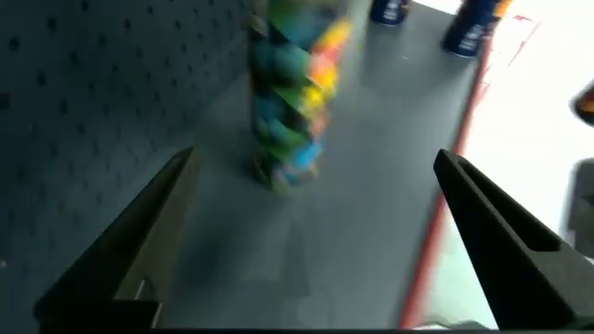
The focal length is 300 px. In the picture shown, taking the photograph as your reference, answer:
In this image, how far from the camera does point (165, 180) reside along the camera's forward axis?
0.101 m

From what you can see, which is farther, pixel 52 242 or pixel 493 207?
pixel 52 242

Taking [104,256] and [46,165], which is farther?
[46,165]

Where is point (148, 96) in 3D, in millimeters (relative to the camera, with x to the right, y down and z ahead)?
(-149, -77, 302)

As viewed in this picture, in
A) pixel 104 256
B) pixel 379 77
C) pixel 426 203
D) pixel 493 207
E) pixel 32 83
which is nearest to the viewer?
pixel 104 256

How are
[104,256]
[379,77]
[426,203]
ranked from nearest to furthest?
[104,256] → [426,203] → [379,77]

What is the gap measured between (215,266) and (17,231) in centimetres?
15.6

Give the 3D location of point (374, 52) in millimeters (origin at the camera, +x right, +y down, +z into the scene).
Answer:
(121, -188, 473)

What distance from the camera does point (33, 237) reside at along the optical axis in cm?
25.2

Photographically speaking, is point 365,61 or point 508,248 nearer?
point 508,248

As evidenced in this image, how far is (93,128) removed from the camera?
26.1cm

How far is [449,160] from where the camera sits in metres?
0.118

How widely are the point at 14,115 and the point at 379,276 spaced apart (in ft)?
1.004

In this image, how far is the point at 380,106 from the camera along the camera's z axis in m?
0.401

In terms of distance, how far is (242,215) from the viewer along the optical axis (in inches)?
12.04

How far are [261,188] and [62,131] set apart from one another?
17.8 cm

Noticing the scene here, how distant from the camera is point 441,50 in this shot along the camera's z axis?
0.481m

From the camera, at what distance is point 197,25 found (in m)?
0.325

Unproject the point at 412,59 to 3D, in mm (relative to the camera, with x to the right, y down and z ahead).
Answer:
(177, -173, 464)

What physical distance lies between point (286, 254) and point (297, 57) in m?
0.179

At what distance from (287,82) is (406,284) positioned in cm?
20.6

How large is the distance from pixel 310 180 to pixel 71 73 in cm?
22.8

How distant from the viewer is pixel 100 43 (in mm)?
235
